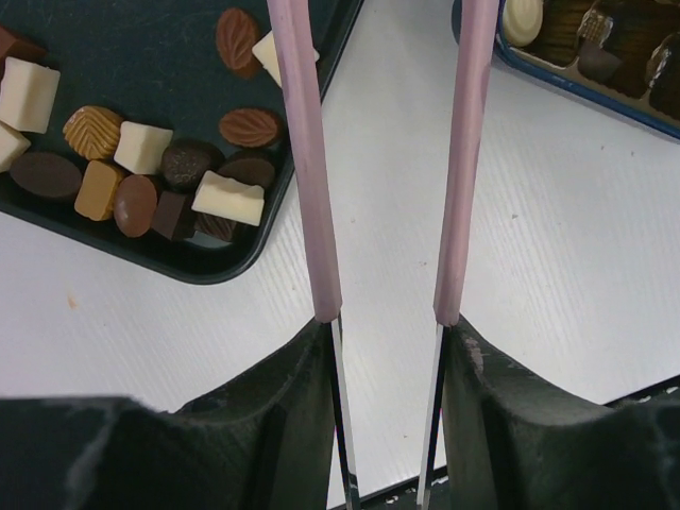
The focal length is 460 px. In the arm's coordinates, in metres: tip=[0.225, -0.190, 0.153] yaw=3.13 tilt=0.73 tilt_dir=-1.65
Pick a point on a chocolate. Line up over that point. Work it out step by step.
Chocolate: pixel (129, 159)
Spot straight below the gripper: (377, 250)
Error right in the picture: about -0.134 m
Error up in the picture: about 0.056 m
Picture right, in the arm's axes = (cos(yaw), sin(yaw)) = (cos(3.13), sin(3.13)) = (-1.000, 0.012)
Picture up, in the arm's axes = (-sin(yaw), cos(yaw)) = (-0.012, -1.000)
Move = error right * picture right + error up * picture up = -0.134 * (-1.000, 0.012) + 0.056 * (-0.012, -1.000) = (0.133, -0.058) m
Goal = tip + move = (0.225, -0.190) + (0.133, -0.058) = (0.358, -0.248) m
Distance to move = sqrt(0.133^2 + (-0.058)^2) = 0.145 m
Lined up to begin with (within 0.02 m)? 0.145 >= 0.02, so no
